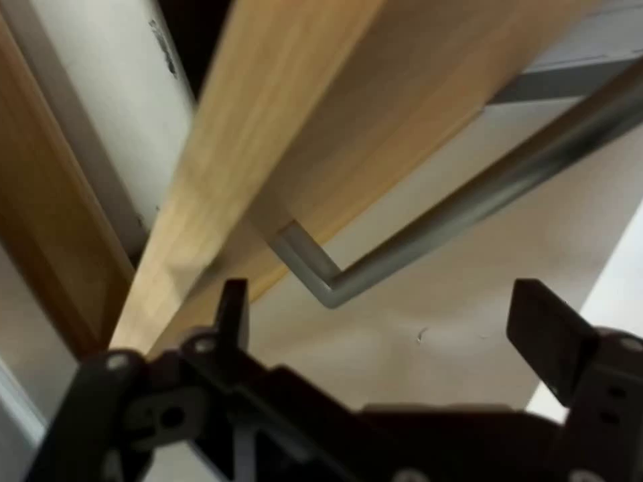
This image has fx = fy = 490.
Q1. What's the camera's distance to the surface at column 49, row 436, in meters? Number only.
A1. 0.083

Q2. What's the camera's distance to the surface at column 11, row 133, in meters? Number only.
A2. 0.273

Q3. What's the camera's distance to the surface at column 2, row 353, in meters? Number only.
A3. 0.259

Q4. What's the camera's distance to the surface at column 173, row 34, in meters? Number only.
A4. 0.380

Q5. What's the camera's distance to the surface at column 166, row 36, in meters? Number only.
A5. 0.377

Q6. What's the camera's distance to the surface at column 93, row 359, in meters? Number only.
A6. 0.105

